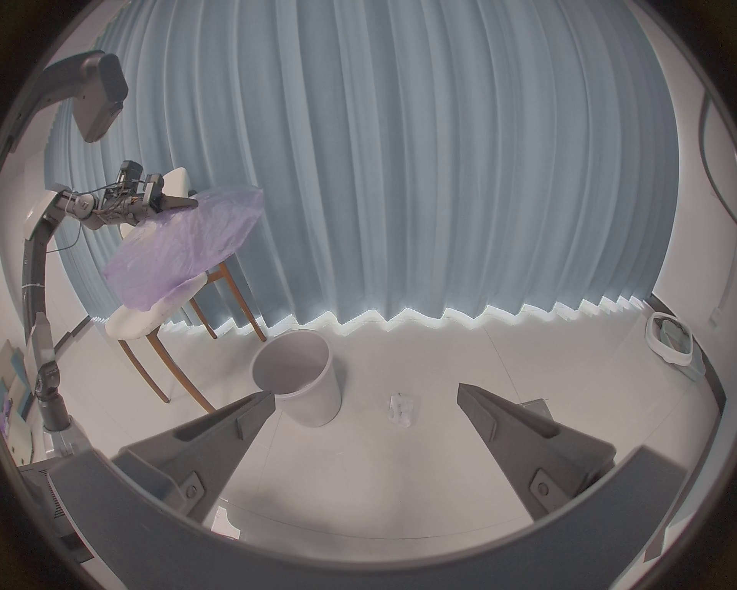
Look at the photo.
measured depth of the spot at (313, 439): 482 millimetres
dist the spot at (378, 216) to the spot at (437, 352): 548 millimetres
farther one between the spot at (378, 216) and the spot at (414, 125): the spot at (378, 216)
